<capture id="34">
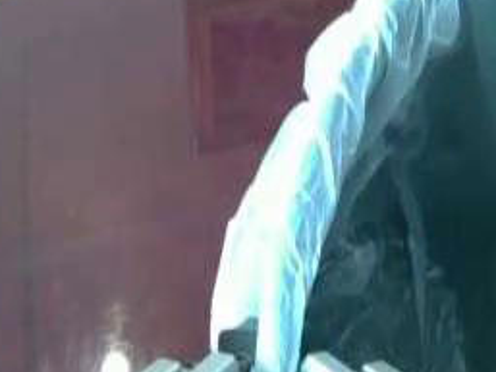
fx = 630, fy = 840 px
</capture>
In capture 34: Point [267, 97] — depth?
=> 70.9 centimeters
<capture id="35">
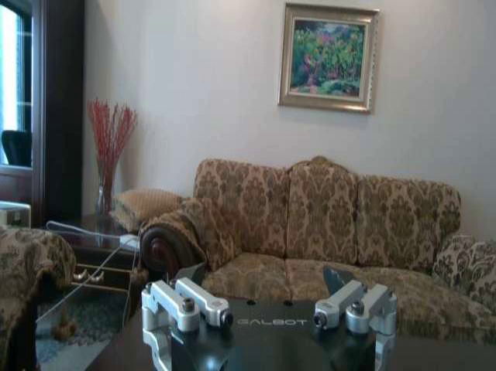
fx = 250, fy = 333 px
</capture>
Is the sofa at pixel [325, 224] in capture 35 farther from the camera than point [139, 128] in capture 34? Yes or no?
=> Yes
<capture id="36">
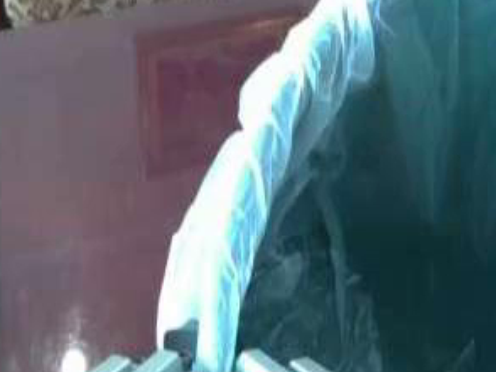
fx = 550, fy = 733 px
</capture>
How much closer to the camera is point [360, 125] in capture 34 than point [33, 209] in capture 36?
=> 37.5 centimeters
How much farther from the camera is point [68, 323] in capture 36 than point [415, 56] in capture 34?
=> 26.6 centimeters
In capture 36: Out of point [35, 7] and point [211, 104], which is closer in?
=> Point [211, 104]
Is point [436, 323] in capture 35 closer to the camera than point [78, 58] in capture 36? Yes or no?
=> No
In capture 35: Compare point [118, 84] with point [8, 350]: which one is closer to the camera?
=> Point [8, 350]
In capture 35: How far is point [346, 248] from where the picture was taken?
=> 185.9 centimeters
